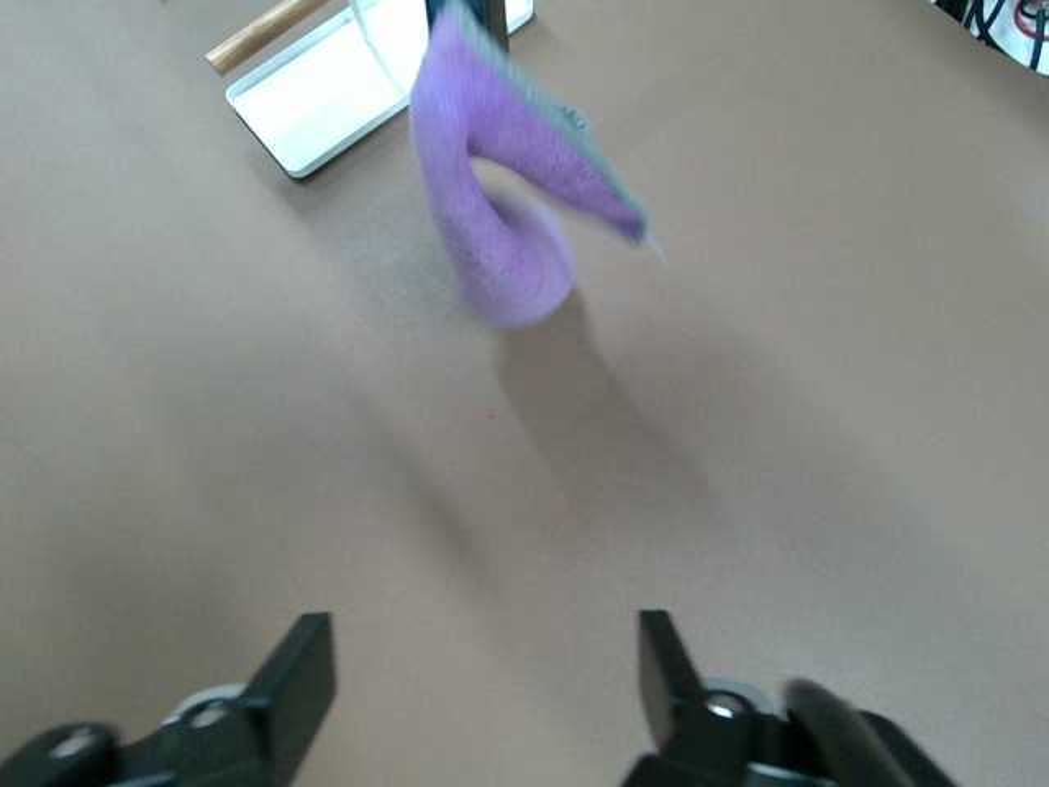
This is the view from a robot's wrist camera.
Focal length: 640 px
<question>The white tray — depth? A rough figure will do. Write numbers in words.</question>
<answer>fifty centimetres</answer>
